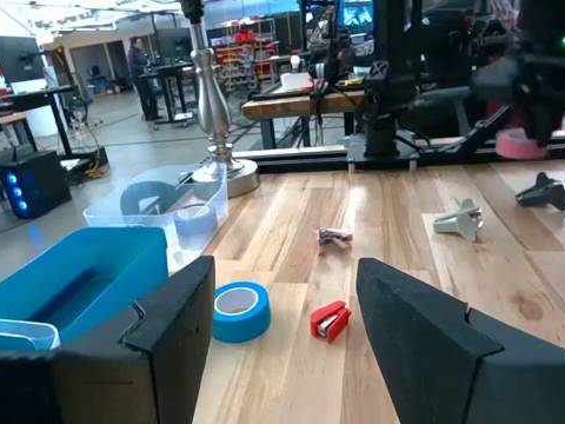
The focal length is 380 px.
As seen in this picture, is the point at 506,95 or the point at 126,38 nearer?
the point at 506,95

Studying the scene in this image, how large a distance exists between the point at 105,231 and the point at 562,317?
0.477m

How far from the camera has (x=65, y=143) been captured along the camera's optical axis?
4279 mm

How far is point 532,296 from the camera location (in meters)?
0.373

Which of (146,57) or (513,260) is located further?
(146,57)

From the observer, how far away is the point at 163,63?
5099mm

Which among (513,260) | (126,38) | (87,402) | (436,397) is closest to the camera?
(87,402)

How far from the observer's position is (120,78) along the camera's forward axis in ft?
16.890

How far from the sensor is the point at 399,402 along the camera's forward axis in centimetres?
8.5

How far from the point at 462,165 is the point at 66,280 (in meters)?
0.675

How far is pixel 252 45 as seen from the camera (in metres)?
4.302

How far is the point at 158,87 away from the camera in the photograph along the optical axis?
18.216 feet

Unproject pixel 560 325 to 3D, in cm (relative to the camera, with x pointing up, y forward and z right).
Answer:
(-9.6, 33.6, 23.3)

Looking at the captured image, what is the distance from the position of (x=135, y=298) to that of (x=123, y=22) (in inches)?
213.80

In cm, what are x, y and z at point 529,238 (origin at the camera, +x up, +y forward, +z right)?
(-3.1, 46.7, 28.8)

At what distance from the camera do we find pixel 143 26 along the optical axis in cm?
493.7

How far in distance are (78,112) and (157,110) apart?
1084 mm
